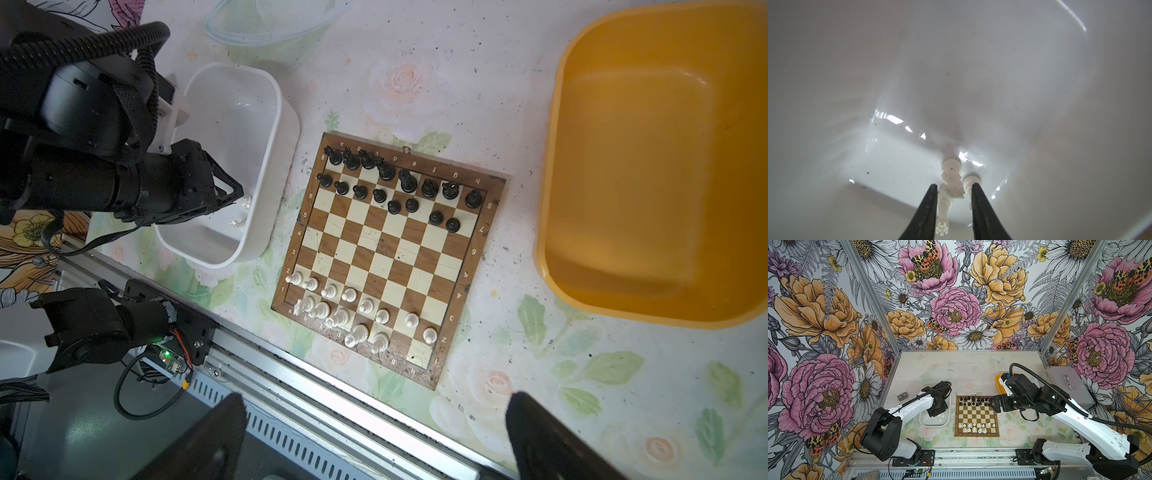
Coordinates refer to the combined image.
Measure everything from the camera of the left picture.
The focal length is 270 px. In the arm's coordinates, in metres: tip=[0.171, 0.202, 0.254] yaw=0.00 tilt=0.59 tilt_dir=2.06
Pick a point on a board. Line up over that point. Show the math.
Board: pixel (395, 249)
Where the gripper would land: (432, 308)
Offset right in the image ≈ -0.044 m
Offset up in the image ≈ 0.065 m
Image right, in the arm's axes = (cos(yaw), sin(yaw)) = (cos(0.00), sin(0.00)) = (1.000, 0.000)
Image up, in the arm's axes = (-sin(yaw), cos(yaw)) = (0.000, 1.000)
Move = offset right × image right + offset up × image up = -0.044 × (1.000, 0.000) + 0.065 × (0.000, 1.000) = (-0.044, 0.065) m
Target = tip + move = (0.171, 0.202) + (-0.044, 0.065) = (0.127, 0.267) m
Length of the move = √((-0.044)² + 0.065²) = 0.078 m
Lined up before the move (within 0.02 m)? 0.078 ≥ 0.02, so no
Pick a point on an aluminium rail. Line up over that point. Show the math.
Aluminium rail: pixel (327, 387)
Where the gripper would land: (432, 308)
Offset right in the image ≈ -0.145 m
Offset up in the image ≈ -0.109 m
Image right, in the arm's axes = (cos(yaw), sin(yaw)) = (cos(0.00), sin(0.00)) = (1.000, 0.000)
Image up, in the arm's axes = (-sin(yaw), cos(yaw)) = (0.000, 1.000)
Move = offset right × image right + offset up × image up = -0.145 × (1.000, 0.000) + (-0.109) × (0.000, 1.000) = (-0.145, -0.109) m
Target = tip + move = (0.171, 0.202) + (-0.145, -0.109) = (0.026, 0.093) m
Length of the move = √((-0.145)² + (-0.109)²) = 0.181 m
Lined up before the move (within 0.02 m)? 0.181 ≥ 0.02, so no
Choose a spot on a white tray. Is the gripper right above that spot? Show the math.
White tray: pixel (283, 116)
Where the gripper would land: (432, 308)
Offset right in the image ≈ -0.176 m
Offset up in the image ≈ 0.221 m
Image right, in the arm's axes = (cos(yaw), sin(yaw)) = (cos(0.00), sin(0.00)) = (1.000, 0.000)
Image up, in the arm's axes = (-sin(yaw), cos(yaw)) = (0.000, 1.000)
Move = offset right × image right + offset up × image up = -0.176 × (1.000, 0.000) + 0.221 × (0.000, 1.000) = (-0.176, 0.221) m
Target = tip + move = (0.171, 0.202) + (-0.176, 0.221) = (-0.005, 0.423) m
Length of the move = √((-0.176)² + 0.221²) = 0.283 m
Lined up (within 0.02 m)? 0.283 ≥ 0.02, so no
